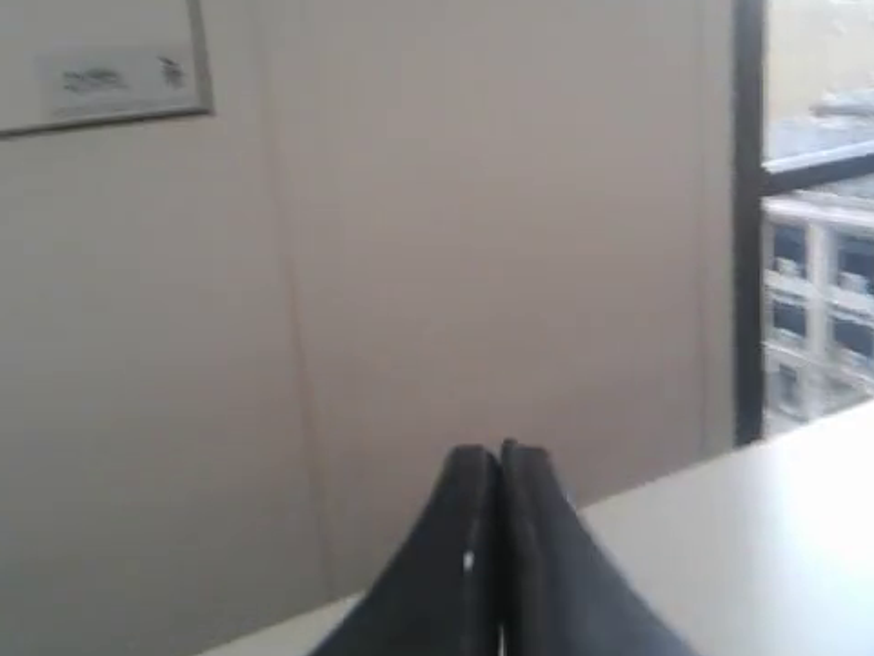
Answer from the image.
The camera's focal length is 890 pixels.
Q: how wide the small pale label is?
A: Roughly 54 millimetres
